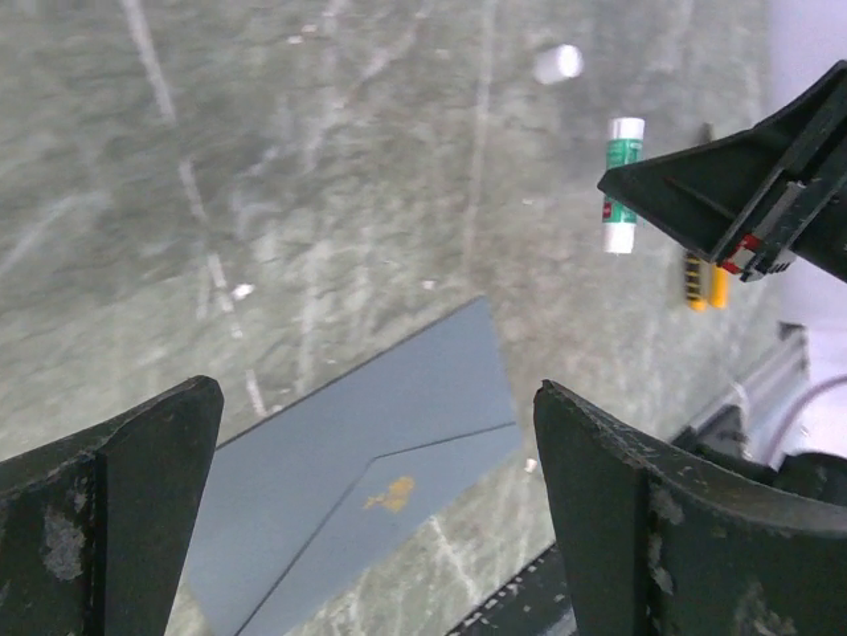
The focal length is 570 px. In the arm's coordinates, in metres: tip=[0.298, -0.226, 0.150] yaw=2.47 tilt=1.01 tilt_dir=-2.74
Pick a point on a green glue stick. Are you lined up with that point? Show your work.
Green glue stick: pixel (627, 126)
Going straight down, the gripper lands at: (200, 347)
Offset right in the picture: about 0.221 m
Offset up in the picture: about 0.123 m
Picture right, in the arm's axes = (cos(yaw), sin(yaw)) = (cos(2.47), sin(2.47)) = (-0.783, 0.622)
Picture up, in the arm's axes = (-sin(yaw), cos(yaw)) = (-0.622, -0.783)
Move = offset right * picture right + offset up * picture up = 0.221 * (-0.783, 0.622) + 0.123 * (-0.622, -0.783) = (-0.250, 0.041) m
Target = tip + move = (0.298, -0.226) + (-0.250, 0.041) = (0.048, -0.185) m
Distance to move = sqrt((-0.250)^2 + 0.041^2) = 0.253 m
Lined up (within 0.02 m)? 0.253 >= 0.02, so no
